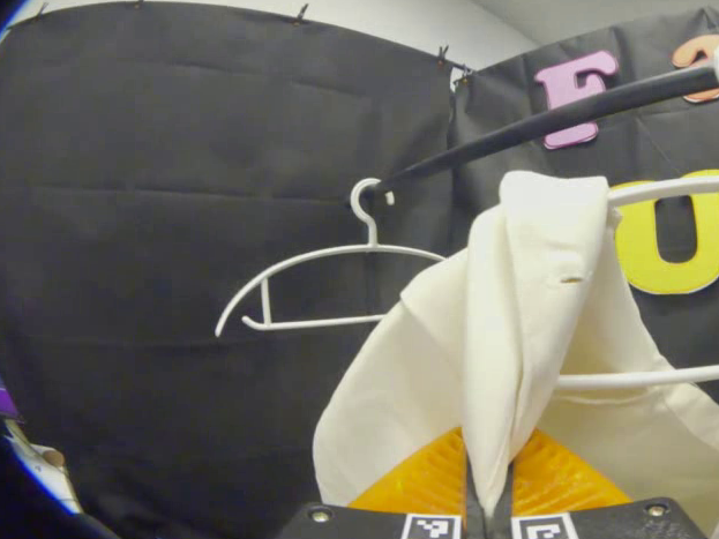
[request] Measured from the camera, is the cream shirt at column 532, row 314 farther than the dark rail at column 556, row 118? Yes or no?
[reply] No.
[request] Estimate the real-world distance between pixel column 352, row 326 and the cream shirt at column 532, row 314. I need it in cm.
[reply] Approx. 96 cm.
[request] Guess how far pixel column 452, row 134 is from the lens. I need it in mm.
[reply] Approx. 1248 mm.
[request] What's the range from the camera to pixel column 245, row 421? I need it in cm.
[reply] Approx. 92 cm.
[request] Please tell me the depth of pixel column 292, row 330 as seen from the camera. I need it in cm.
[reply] Approx. 100 cm.
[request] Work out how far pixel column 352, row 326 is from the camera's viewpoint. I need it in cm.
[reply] Approx. 105 cm.
